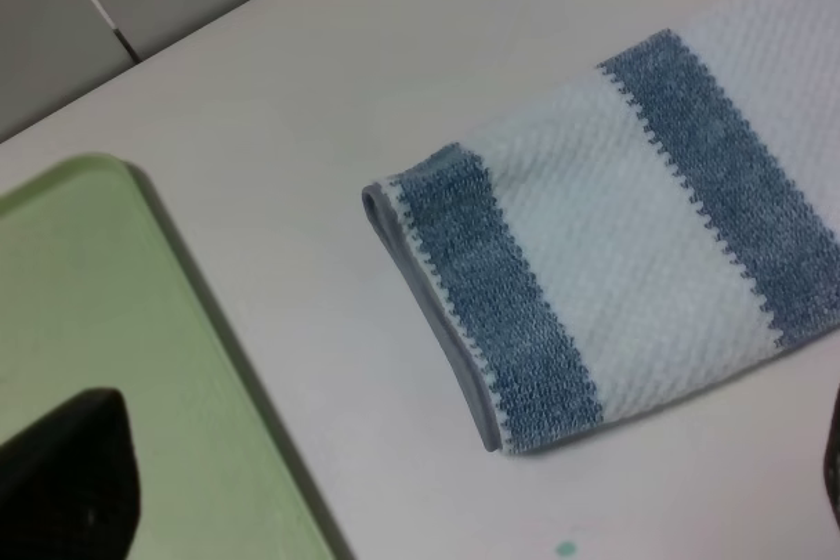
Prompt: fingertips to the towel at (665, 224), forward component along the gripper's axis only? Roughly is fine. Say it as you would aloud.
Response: Twenty-nine centimetres.

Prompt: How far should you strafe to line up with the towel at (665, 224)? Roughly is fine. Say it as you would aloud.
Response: Right by eleven centimetres.

